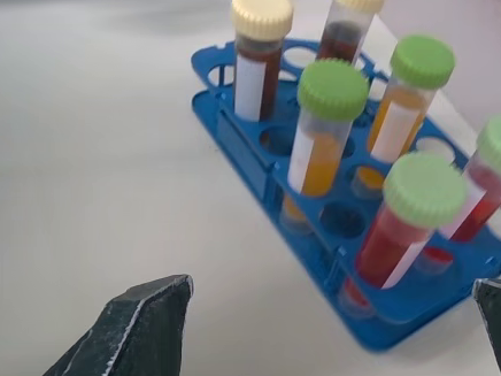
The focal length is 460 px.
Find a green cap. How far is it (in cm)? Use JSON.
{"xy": [424, 190], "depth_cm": 19.2}
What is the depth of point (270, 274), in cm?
28.7
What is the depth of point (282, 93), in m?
0.322
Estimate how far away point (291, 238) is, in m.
0.298
